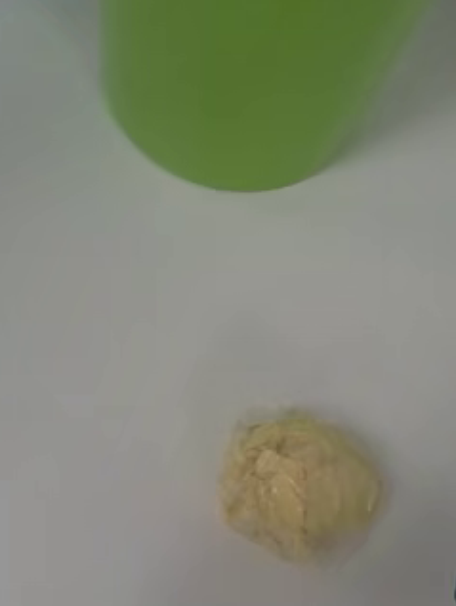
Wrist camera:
Q1. Along the viewing direction, how far away is the trash at (300, 488), in millimeters?
A1. About 295 millimetres

Q2. So which is further, point (52, 486) or point (319, 239)?
A2. Point (319, 239)

Q3. Camera-to-point (210, 385) range, in millimeters?
A3. About 361 millimetres

Q4. distance point (52, 486) and the trash at (300, 488)
Give it in millimeters.
A4. About 114 millimetres

Q5. What is the distance between the camera and point (256, 172), in millimeters?
A5. About 387 millimetres

Q6. Work out how far point (296, 265) is from the camera's viewpoint. Give it in millimeters.
A6. About 394 millimetres

Q7. Depth of point (441, 244) from the viewer, in millimeters?
A7. About 413 millimetres

Q8. depth of point (363, 345)
Give it in millimeters.
A8. About 383 millimetres

